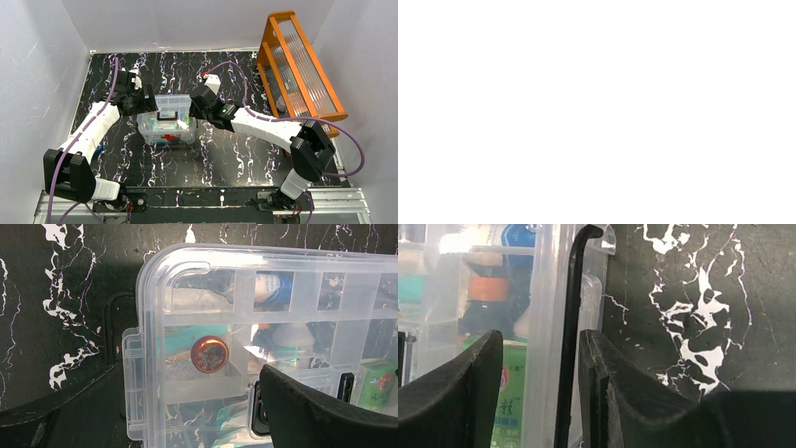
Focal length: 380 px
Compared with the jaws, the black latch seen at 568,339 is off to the right.
